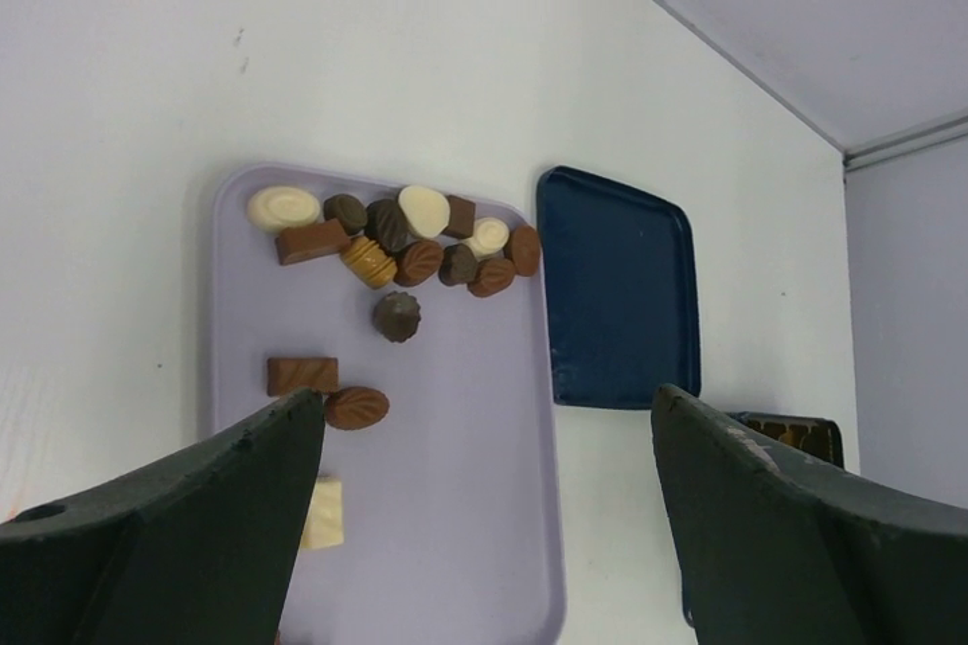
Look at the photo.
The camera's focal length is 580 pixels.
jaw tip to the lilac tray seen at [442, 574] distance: 24.3 cm
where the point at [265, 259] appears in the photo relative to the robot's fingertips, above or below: above
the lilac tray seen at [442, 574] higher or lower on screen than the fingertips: lower
